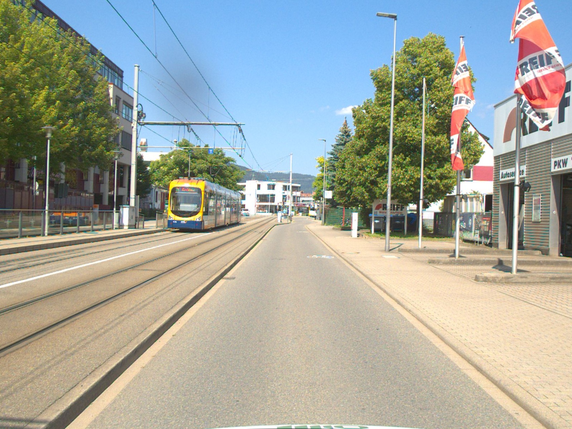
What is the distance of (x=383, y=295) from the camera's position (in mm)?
10737

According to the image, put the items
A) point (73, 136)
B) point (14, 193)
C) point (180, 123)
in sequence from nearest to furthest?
point (73, 136)
point (180, 123)
point (14, 193)

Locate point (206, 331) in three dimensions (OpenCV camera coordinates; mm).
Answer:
(-1013, 1424, 7404)

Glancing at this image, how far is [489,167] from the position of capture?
5810 cm

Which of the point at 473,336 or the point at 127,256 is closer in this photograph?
the point at 473,336

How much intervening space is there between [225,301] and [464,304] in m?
3.97

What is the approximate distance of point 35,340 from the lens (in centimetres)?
605

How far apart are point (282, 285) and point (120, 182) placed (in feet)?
229

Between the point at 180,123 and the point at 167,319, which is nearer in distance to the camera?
the point at 167,319

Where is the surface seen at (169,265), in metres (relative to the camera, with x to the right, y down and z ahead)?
(-2.95, 1.23, 14.65)

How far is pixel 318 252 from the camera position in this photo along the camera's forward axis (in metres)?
22.5

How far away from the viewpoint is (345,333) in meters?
7.28

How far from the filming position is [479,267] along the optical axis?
51.9 feet

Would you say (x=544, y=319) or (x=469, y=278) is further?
(x=469, y=278)

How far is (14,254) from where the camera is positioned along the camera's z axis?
16255mm

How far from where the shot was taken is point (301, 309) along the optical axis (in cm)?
912

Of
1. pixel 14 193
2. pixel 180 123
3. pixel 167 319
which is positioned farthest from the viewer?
pixel 14 193

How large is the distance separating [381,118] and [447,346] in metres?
29.8

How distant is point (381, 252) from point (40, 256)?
11773 mm

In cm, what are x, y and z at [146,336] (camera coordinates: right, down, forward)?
(-158, 132, 653)

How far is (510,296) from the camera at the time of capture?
1054 cm

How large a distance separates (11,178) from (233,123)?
69.6 feet

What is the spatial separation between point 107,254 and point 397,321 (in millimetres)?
11572
